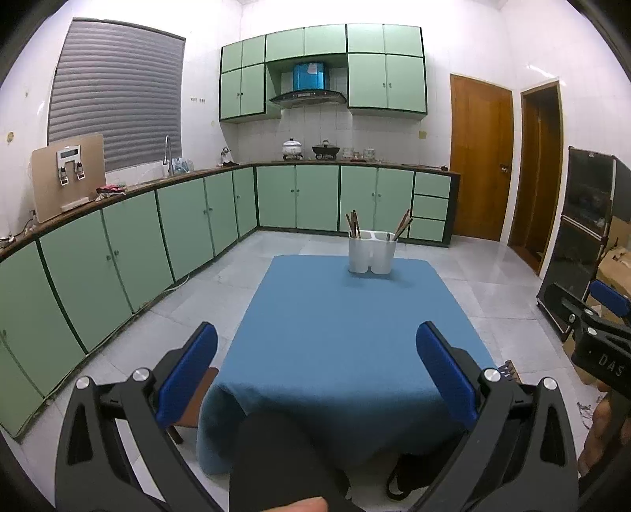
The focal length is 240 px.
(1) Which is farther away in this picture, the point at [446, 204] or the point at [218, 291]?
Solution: The point at [446, 204].
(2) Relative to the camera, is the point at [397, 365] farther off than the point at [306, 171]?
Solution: Nope.
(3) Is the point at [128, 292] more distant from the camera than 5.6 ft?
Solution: Nope.
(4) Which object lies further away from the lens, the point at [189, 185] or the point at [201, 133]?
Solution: The point at [201, 133].
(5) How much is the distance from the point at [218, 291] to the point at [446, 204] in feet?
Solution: 7.2 ft.
